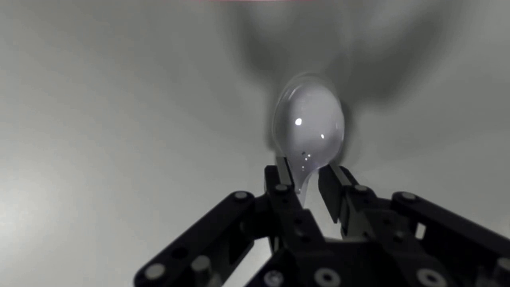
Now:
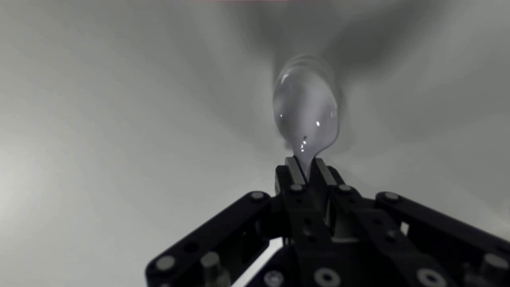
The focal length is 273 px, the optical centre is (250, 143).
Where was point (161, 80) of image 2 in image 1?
[145, 98]
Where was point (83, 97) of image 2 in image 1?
[74, 117]
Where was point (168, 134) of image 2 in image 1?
[153, 150]
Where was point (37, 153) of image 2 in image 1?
[34, 171]
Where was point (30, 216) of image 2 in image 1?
[28, 233]
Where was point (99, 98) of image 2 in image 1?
[89, 116]
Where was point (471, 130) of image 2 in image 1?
[457, 140]
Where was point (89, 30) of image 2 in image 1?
[78, 53]
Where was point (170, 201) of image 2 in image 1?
[159, 218]
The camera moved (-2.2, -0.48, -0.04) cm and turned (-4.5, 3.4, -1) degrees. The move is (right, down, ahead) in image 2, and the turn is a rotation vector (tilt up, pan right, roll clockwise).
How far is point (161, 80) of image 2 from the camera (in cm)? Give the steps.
Match in image 1: (145, 98)
Lens distortion: small
Corrected for the turn = (145, 98) rotated by (4.5, -3.4, 1) degrees = (125, 72)
Parallax in x = 125 - 161 = -36 px
Pixels from centre = 125 - 250 = -125 px
Depth = (focal length * move right - pixels from centre * move ahead) / parallax = (273 * (-2.2) - (-125) * (-0.04)) / (-36) = (-600.6 - 5) / (-36) = -605.6 / (-36) = 16.8 cm
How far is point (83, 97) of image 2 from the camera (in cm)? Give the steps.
Match in image 1: (74, 117)
Lens distortion: small
Corrected for the turn = (74, 117) rotated by (4.5, -3.4, 1) degrees = (49, 90)
Parallax in x = 49 - 83 = -34 px
Pixels from centre = 49 - 250 = -201 px
Depth = (focal length * move right - pixels from centre * move ahead) / parallax = (273 * (-2.2) - (-201) * (-0.04)) / (-34) = (-600.6 - 8.04) / (-34) = -608.64 / (-34) = 17.9 cm
